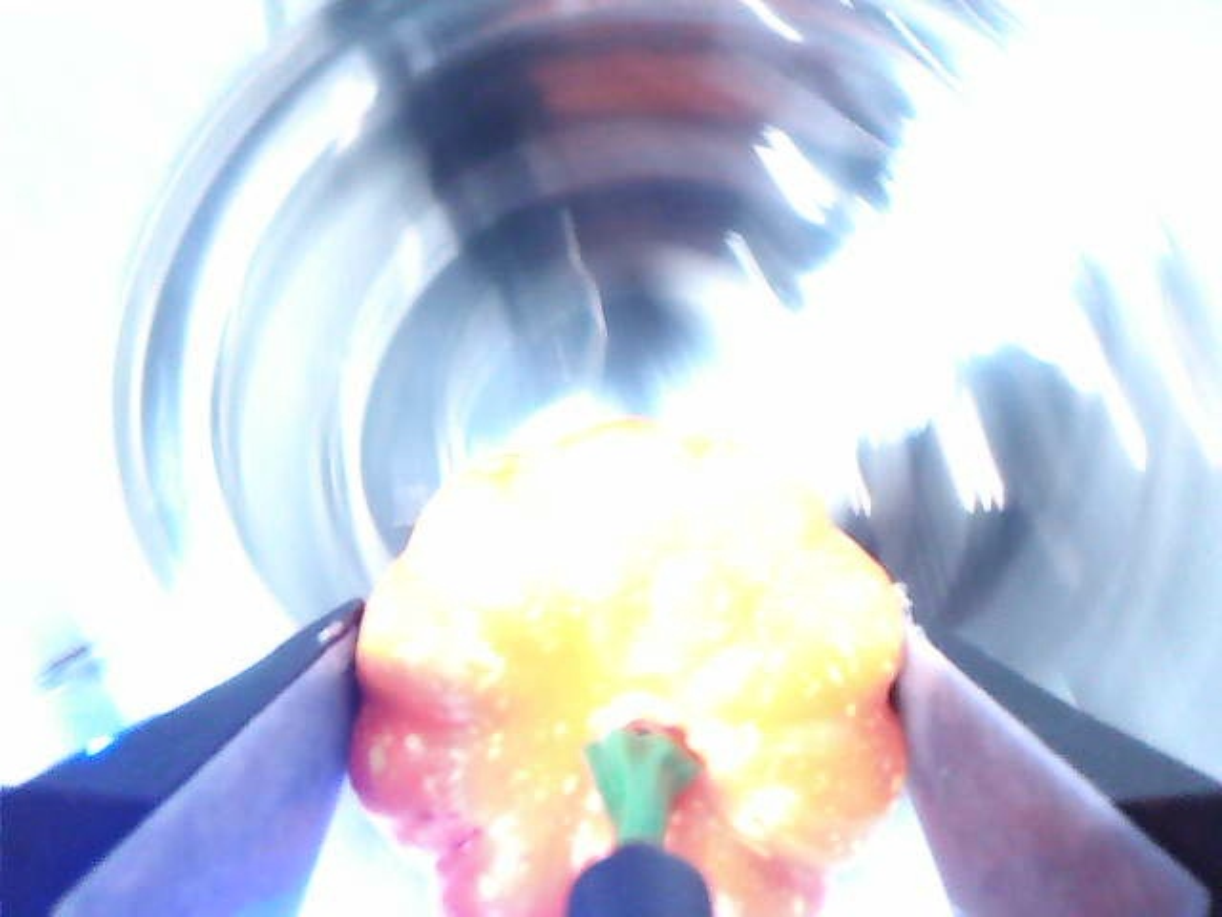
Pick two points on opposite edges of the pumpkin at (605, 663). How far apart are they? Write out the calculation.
Real size ≈ 7.4 cm
Edge pixels: (358, 663), (900, 663)
Size in the image = 900 - 358 = 542 px
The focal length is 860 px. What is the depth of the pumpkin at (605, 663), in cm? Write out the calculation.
Distance = focal length · real size / size in the image = 860 · 7.4 / 542 = 11.7 cm
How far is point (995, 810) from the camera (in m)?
0.102
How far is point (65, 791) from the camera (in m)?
0.073
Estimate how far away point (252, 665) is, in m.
0.105
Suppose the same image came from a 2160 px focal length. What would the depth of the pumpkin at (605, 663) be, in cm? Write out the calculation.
Distance = focal length · real size / size in the image = 2160 · 7.4 / 542 = 29.5 cm
